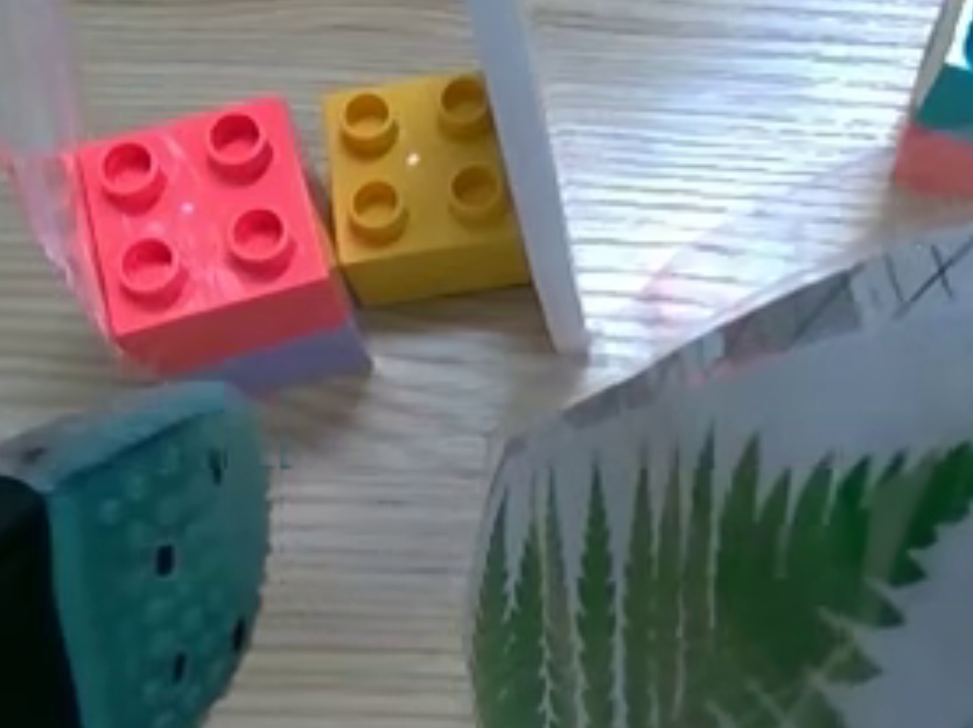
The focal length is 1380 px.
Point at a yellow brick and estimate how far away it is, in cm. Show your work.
Position in the image: (418, 176)
Edges: (404, 80), (437, 295)
Size in the image = sqrt((437 - 404)**2 + (295 - 80)**2) = 218 px
Physical size ~ 3.6 cm
Distance from the camera = focal length * physical size / size in the image = 1380 * 3.6 / 218 = 22.8 cm
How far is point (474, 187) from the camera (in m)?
0.225
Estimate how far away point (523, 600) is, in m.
0.144
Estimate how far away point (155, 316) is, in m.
0.200
